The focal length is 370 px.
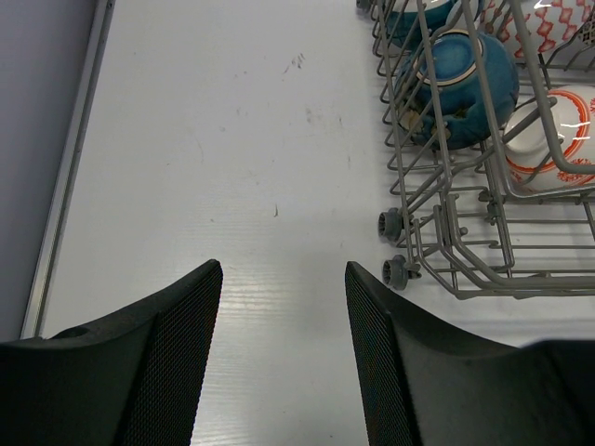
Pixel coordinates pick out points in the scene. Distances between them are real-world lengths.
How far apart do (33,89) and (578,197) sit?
2.030 feet

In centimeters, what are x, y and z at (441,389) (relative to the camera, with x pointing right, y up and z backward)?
(2.2, -2.5, -5.5)

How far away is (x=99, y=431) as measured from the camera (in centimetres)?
6.4

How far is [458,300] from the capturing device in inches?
15.12

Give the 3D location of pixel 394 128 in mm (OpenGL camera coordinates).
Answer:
(100, 98, -367)

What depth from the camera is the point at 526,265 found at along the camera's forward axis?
1.303ft

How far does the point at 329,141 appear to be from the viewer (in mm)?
440

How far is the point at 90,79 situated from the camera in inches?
18.16

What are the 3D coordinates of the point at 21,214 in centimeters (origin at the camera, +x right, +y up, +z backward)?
(-28.9, 1.2, -37.8)

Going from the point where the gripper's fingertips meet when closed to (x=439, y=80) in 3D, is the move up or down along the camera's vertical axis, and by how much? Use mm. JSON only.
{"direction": "up", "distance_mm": 151}

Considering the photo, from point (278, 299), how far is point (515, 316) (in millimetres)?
252

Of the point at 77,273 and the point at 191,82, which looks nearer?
the point at 77,273

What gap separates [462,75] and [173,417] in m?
0.343

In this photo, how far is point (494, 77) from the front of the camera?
327mm

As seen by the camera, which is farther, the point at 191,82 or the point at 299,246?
the point at 191,82

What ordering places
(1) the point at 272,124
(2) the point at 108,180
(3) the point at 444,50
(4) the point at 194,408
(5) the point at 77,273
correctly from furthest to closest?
(1) the point at 272,124
(2) the point at 108,180
(5) the point at 77,273
(3) the point at 444,50
(4) the point at 194,408

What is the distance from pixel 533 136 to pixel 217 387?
0.382 meters

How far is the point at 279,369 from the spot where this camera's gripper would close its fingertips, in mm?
233

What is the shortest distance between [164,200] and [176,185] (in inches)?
0.85

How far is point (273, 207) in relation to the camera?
406mm

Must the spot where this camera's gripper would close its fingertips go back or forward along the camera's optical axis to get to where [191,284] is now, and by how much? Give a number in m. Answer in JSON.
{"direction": "back", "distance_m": 0.038}

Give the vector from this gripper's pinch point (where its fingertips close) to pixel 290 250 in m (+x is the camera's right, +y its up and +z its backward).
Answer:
(0.000, -0.009, -0.241)

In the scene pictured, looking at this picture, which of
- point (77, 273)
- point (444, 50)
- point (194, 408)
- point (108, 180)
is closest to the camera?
point (194, 408)

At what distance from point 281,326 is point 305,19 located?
16.33 inches

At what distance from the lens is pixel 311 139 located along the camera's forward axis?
0.440 m

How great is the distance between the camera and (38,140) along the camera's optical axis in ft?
1.320

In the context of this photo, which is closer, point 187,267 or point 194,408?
point 194,408
